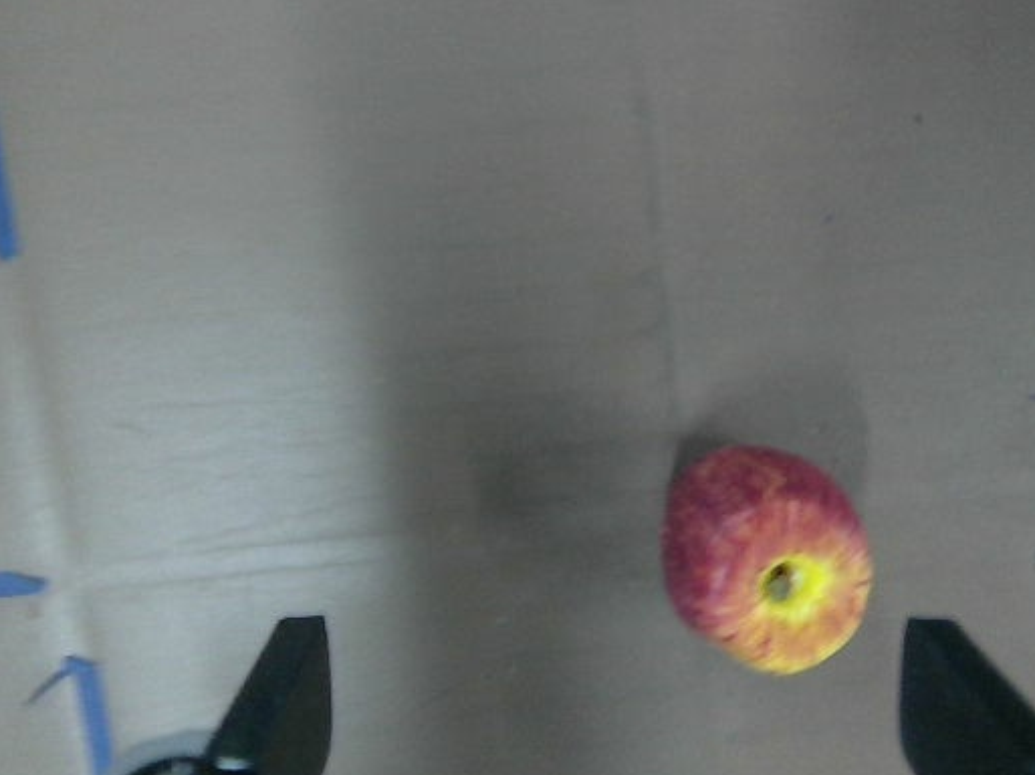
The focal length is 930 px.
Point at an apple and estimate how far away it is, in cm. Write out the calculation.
Location: (765, 558)
Edge pixels: (766, 449), (766, 671)
Apparent size = 671 - 449 = 222 px
True size ≈ 6.9 cm
Distance from the camera = focal length × true size / apparent size = 930 × 6.9 / 222 = 28.9 cm
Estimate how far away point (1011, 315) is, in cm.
34.1
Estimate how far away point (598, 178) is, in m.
0.33
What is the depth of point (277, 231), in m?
0.33
